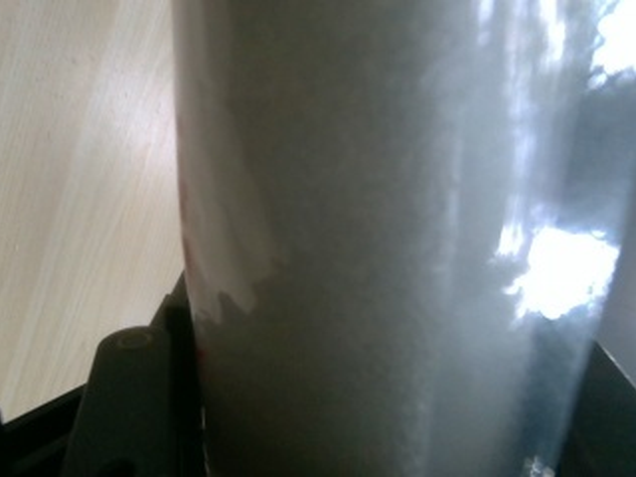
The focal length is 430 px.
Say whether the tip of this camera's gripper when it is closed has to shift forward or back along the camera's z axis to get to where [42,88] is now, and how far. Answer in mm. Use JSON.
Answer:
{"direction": "forward", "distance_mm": 80}

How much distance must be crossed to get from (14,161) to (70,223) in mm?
59

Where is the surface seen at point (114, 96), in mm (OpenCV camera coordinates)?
(-120, -84, 245)

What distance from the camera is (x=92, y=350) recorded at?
0.313 m

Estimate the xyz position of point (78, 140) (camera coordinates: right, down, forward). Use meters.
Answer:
(-0.132, -0.054, 0.227)

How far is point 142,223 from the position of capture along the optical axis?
324mm

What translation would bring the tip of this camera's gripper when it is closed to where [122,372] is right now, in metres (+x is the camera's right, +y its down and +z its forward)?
(-0.029, 0.014, -0.049)

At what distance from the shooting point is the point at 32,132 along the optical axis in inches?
7.67

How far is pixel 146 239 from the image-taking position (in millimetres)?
338

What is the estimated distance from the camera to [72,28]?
0.198 m

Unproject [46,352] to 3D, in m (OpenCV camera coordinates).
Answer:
(-0.172, 0.073, 0.260)

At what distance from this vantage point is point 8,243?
0.202m

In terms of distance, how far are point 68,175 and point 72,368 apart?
0.494 feet

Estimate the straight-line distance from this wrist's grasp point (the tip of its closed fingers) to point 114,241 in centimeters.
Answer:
23.2

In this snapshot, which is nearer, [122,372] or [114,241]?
[122,372]

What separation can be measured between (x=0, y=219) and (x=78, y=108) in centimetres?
7.0

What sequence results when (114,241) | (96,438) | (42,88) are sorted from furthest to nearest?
(114,241) > (42,88) > (96,438)

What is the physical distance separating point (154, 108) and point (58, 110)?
8.9 cm

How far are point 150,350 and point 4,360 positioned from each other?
0.717 ft

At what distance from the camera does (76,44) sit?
0.670 ft

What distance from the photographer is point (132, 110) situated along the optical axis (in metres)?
0.267

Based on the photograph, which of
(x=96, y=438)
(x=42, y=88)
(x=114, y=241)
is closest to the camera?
(x=96, y=438)

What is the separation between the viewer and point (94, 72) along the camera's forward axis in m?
0.222

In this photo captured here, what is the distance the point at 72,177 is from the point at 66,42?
7.1 cm
